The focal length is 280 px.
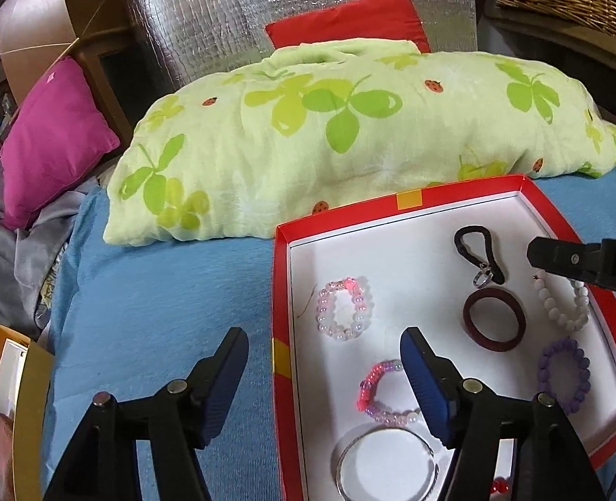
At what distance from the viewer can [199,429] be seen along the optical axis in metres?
0.062

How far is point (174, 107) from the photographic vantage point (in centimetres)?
31.6

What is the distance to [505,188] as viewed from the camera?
9.03 inches

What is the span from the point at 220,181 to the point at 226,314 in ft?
0.411

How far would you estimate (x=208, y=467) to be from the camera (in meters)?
0.149

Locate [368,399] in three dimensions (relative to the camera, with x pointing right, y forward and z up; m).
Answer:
(0.039, 0.157, -0.096)

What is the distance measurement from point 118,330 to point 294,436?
0.820 feet

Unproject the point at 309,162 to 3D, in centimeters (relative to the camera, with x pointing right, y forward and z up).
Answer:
(0.1, 24.3, 8.0)

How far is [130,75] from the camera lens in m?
0.588

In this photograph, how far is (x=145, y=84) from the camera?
65.2 centimetres

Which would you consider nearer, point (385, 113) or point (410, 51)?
point (385, 113)

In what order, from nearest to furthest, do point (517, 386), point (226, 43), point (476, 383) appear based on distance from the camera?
point (476, 383), point (517, 386), point (226, 43)

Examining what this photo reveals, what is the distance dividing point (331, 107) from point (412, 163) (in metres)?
0.092

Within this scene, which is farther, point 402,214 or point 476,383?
point 402,214

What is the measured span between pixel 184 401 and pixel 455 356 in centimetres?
16.8

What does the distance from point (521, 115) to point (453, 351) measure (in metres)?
0.247

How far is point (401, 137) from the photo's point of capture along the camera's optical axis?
22.5cm

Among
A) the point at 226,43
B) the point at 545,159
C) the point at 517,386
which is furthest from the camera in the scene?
the point at 226,43

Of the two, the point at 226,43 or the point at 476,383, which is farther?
the point at 226,43

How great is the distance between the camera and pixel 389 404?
0.152 meters

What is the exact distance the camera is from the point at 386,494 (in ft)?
0.370

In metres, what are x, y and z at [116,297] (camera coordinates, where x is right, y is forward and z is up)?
(-0.259, 0.303, -0.060)

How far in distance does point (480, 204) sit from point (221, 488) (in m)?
0.340
